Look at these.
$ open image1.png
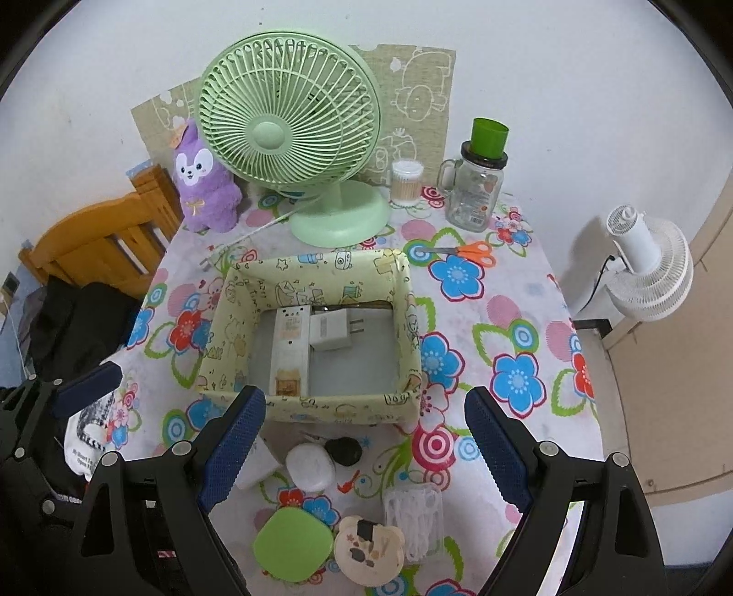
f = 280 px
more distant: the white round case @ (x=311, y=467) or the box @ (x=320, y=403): white round case
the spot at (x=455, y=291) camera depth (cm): 37.3
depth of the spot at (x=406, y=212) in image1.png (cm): 46.5
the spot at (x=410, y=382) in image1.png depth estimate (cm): 21.7
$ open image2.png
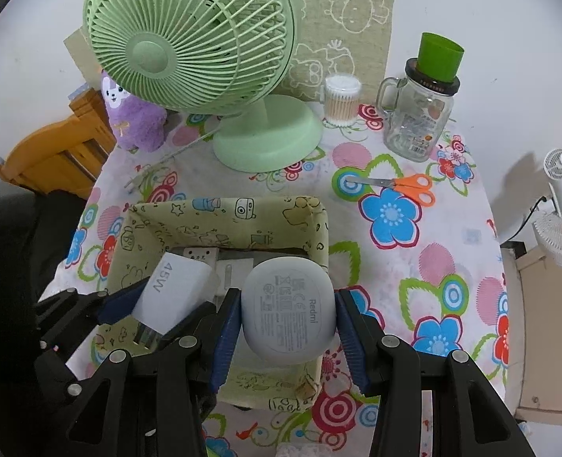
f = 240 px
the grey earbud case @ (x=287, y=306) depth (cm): 10.3
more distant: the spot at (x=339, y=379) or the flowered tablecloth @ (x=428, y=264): flowered tablecloth @ (x=428, y=264)
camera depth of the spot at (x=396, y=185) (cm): 29.6
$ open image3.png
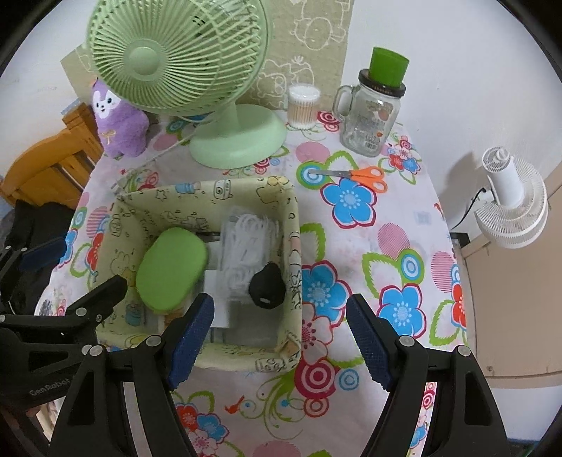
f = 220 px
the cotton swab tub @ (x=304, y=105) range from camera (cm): 31.1
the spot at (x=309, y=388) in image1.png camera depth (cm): 30.0
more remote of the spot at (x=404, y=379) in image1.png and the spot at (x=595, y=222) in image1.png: spot at (x=595, y=222) in image1.png
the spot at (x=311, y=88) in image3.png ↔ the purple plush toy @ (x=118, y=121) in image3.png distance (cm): 35.8
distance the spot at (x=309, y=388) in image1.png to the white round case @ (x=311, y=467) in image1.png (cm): 8.9
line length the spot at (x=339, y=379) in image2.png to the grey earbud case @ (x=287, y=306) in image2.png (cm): 16.7
